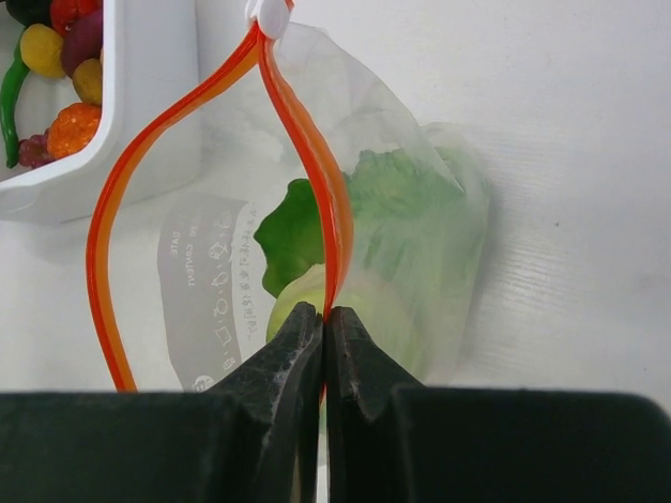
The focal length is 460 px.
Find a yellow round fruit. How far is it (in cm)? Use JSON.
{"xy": [41, 40], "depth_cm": 56.3}
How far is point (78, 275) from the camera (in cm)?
55.9
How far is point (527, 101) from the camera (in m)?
0.372
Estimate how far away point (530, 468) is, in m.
0.030
